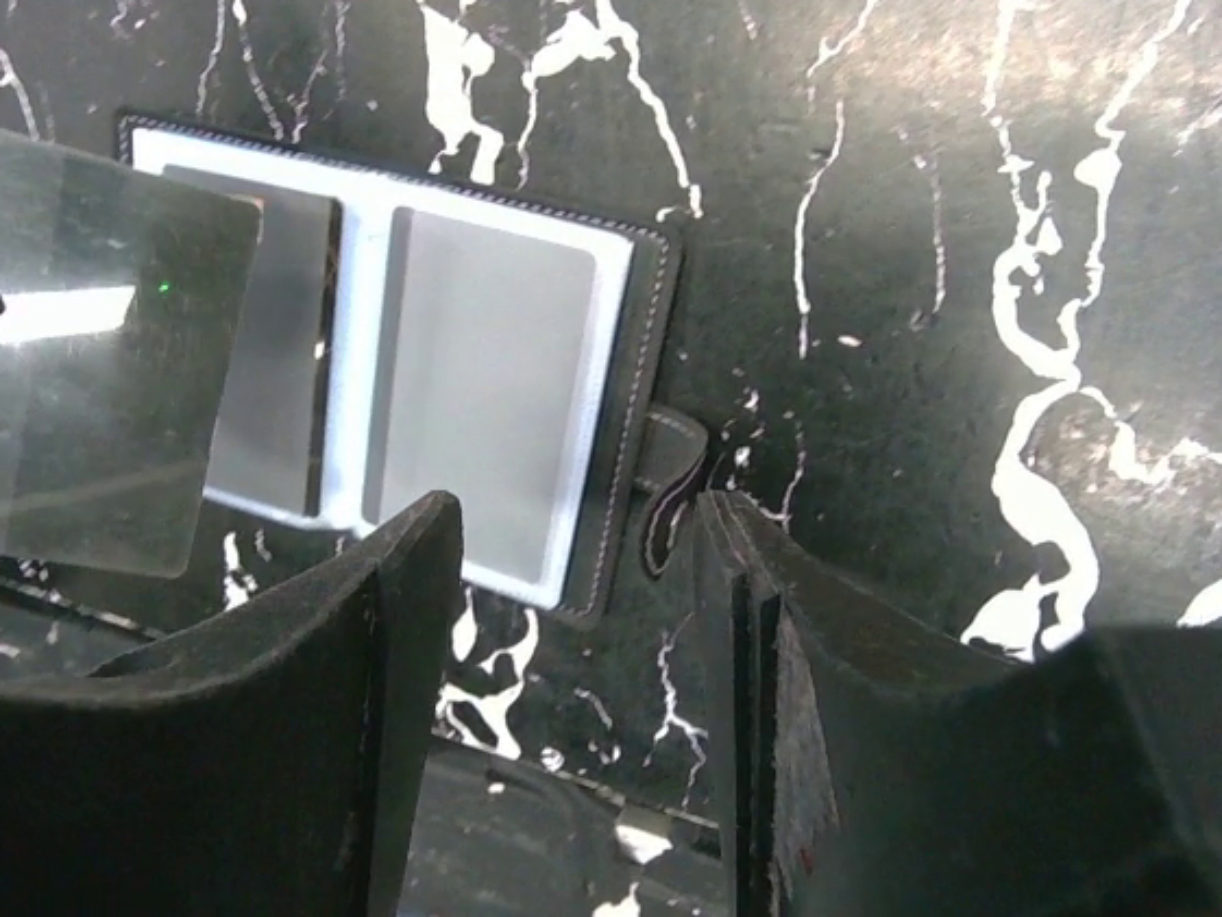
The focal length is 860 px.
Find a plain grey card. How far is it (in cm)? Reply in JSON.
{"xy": [70, 412], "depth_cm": 16.9}
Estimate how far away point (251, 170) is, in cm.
21.1
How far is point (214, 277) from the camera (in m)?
0.171
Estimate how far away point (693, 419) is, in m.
0.202
